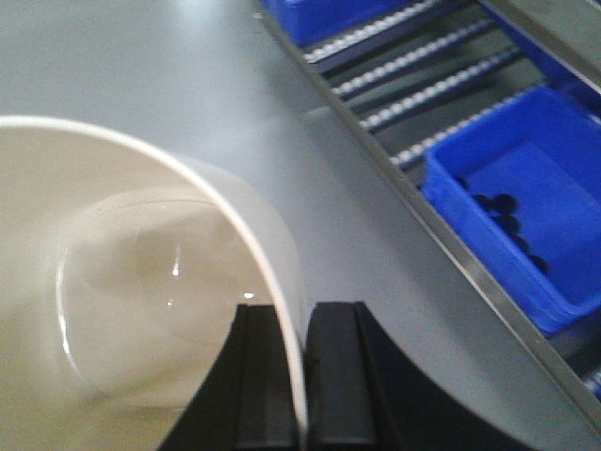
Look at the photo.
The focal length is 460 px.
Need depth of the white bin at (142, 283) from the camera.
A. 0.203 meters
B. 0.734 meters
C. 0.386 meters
A
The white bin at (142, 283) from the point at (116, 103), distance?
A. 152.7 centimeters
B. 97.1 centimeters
A
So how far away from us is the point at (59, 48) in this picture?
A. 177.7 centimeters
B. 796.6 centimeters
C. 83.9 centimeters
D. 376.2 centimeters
A
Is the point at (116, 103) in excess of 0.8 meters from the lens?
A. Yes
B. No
A
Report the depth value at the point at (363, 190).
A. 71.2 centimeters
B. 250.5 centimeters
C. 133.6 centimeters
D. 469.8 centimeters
C
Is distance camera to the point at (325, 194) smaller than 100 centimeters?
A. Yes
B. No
B
